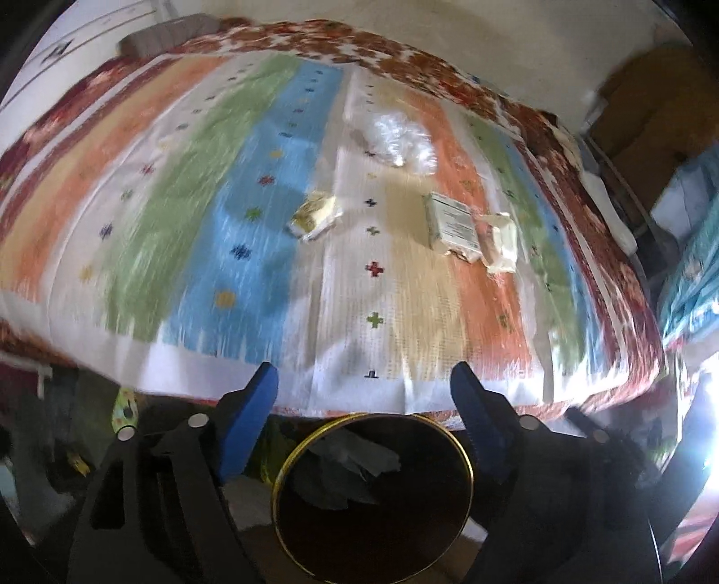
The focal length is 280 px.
distant one of the flat white packet seen at (x=451, y=220), the small yellow wrapper seen at (x=314, y=215):
The flat white packet.
depth difference (the spot at pixel (x=335, y=422) farther than the spot at pixel (x=131, y=354)):
76 millimetres.
camera range to the striped blanket seen at (x=224, y=224):
272 millimetres.
greater camera distance (the spot at pixel (x=530, y=273), the spot at pixel (x=493, y=120)):
The spot at pixel (x=493, y=120).
the spot at pixel (x=300, y=311) camera range:
256 millimetres.
